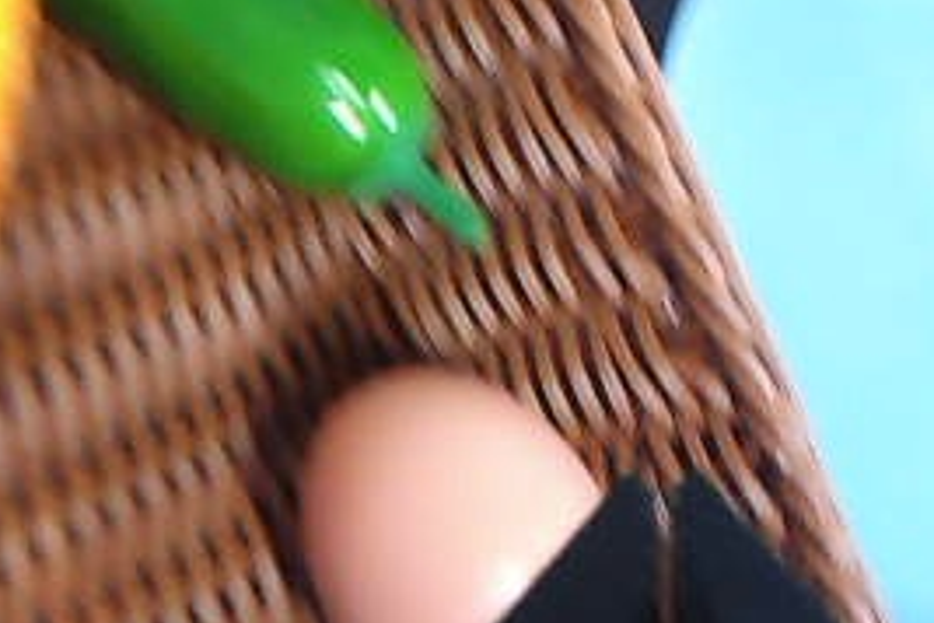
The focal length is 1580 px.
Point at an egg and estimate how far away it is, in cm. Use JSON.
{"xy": [442, 491], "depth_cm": 23.9}
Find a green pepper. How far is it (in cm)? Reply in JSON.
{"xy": [271, 54], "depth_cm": 24.2}
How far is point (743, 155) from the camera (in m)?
0.357
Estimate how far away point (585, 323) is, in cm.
26.7
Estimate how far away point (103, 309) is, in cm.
25.1
